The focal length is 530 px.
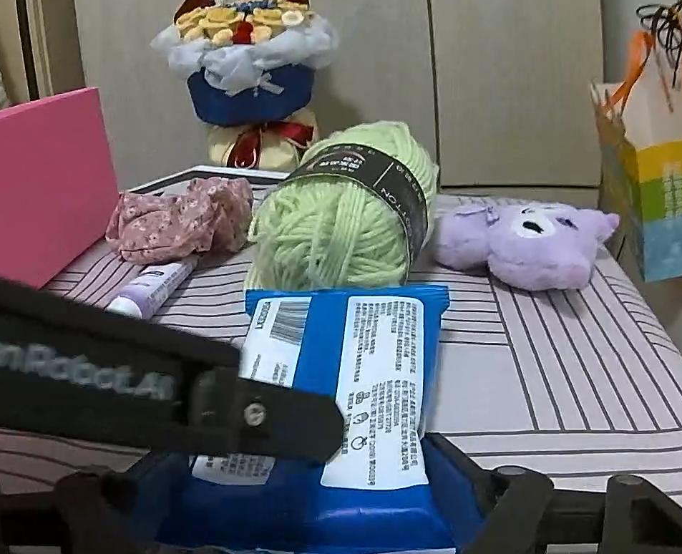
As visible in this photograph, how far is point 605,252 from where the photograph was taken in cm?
32.7

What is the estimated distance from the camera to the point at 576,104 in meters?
0.97

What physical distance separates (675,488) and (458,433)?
81 mm

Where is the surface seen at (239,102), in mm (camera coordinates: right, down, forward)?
(-148, -263, 761)

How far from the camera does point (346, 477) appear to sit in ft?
0.41

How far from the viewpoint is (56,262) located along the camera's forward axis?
312 millimetres

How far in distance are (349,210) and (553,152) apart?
92.6 cm

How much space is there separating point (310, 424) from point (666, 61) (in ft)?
2.46

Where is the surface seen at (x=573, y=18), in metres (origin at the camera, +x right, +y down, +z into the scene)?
(0.464, -0.519, 0.897)

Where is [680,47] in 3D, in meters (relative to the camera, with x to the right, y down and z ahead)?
(0.475, -0.329, 0.583)

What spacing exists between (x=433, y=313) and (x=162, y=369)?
0.12 metres

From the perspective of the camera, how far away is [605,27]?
0.92 m

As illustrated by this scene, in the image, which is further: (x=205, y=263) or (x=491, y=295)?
(x=205, y=263)

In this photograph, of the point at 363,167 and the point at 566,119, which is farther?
the point at 566,119

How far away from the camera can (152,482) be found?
9.9 cm

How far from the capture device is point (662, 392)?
0.19 meters

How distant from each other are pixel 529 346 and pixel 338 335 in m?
0.10

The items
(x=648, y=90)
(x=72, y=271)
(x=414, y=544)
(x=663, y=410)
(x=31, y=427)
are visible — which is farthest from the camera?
(x=648, y=90)

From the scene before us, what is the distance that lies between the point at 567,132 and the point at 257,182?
0.75m

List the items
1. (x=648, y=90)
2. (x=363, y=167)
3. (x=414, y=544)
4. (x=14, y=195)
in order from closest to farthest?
(x=414, y=544)
(x=363, y=167)
(x=14, y=195)
(x=648, y=90)

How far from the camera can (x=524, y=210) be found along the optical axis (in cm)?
28.8

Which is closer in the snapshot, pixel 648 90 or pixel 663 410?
pixel 663 410

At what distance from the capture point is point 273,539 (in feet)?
0.38
